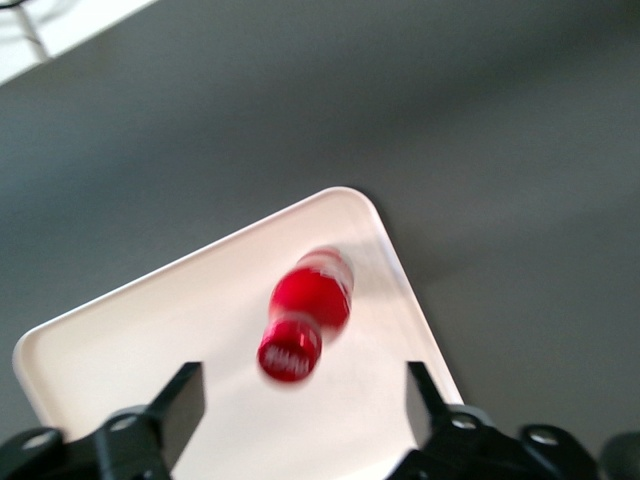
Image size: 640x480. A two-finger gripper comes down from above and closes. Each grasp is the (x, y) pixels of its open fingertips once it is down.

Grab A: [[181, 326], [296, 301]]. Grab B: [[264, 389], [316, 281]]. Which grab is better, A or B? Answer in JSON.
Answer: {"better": "B", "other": "slips"}

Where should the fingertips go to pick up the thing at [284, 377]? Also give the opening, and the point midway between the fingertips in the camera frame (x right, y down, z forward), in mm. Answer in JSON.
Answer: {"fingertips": [[257, 303], [346, 335]], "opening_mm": 54, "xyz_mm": [-13, 45, 220]}

